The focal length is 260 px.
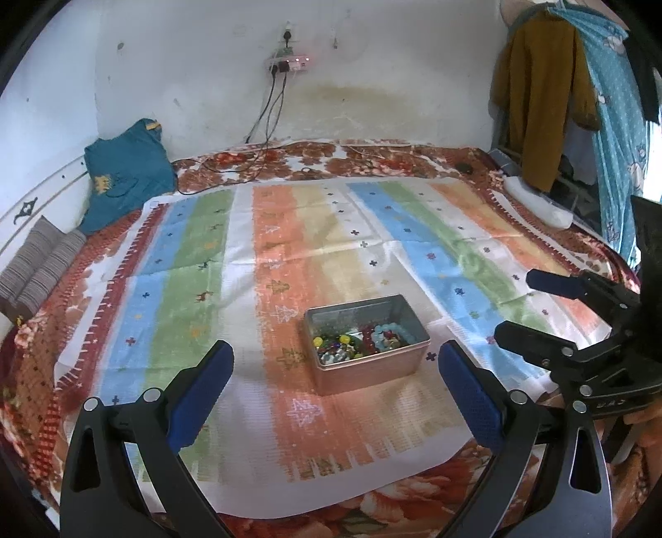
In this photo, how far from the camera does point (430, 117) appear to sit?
1.041 meters

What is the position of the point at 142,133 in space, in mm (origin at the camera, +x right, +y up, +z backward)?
(-840, 610, -740)

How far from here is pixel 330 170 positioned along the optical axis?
909 mm

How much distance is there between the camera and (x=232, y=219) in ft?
1.964

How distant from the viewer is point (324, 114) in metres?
0.965

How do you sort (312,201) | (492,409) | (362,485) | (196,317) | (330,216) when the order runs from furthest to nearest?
(312,201), (330,216), (196,317), (362,485), (492,409)

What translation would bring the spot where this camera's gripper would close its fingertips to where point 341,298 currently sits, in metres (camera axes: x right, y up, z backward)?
(0.011, -0.007, -0.295)

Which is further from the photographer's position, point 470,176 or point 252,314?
point 470,176

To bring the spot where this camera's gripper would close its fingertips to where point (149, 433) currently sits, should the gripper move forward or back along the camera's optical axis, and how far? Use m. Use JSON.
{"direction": "back", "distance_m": 0.083}

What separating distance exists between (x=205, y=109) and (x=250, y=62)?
27.9cm

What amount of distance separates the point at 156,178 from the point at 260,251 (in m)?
0.617

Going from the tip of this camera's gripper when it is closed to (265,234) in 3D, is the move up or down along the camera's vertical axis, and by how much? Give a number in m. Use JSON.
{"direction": "up", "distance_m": 0.122}

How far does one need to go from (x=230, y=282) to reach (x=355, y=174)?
67.0 centimetres

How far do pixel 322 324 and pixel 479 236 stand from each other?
53.9 centimetres

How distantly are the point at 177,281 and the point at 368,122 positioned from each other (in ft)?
3.417

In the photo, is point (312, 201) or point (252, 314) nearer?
point (252, 314)

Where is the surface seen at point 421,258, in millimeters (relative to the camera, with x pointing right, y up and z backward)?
(183, 30, -518)

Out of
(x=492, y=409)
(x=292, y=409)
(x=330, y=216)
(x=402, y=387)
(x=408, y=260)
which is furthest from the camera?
(x=330, y=216)

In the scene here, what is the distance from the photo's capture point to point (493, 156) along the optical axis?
1098mm

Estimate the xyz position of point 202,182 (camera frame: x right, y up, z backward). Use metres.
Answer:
(-0.485, 0.330, -0.796)

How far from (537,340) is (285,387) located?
10.79 inches

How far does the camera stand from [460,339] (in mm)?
341

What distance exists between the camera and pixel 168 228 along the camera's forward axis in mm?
572

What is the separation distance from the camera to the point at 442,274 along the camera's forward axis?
19.15 inches

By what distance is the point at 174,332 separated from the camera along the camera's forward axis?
1.089 feet

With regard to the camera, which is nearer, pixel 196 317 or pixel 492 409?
pixel 492 409

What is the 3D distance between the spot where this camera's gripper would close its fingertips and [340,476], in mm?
175
